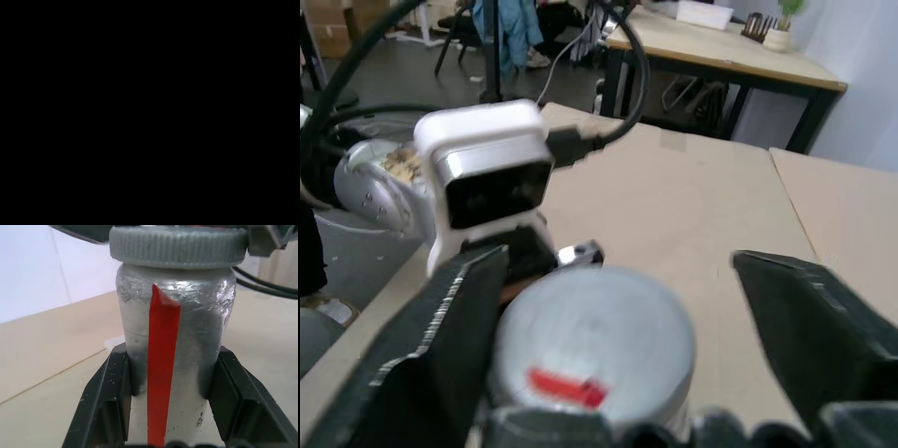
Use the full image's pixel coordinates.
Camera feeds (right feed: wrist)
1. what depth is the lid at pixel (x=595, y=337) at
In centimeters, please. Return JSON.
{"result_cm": 8.0}
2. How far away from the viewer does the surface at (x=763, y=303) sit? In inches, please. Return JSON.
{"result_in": 3.4}
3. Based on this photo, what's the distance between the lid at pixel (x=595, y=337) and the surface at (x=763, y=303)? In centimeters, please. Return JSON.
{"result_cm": 4.1}
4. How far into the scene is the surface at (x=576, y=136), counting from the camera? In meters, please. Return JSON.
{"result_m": 0.170}
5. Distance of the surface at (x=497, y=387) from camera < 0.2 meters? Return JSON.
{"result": true}
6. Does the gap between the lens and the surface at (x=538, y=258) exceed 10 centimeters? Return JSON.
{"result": true}
